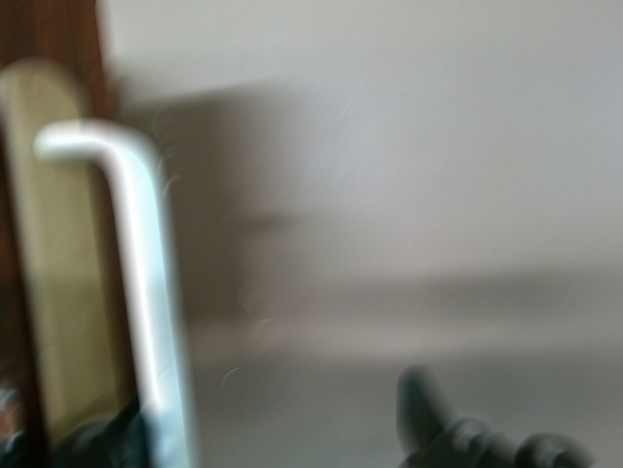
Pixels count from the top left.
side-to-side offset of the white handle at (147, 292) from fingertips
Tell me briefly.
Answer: That's 1.6 inches to the left.
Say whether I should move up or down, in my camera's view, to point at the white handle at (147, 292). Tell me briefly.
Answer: That's a move up.
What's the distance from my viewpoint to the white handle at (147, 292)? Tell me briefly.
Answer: About 4.4 inches from the camera.
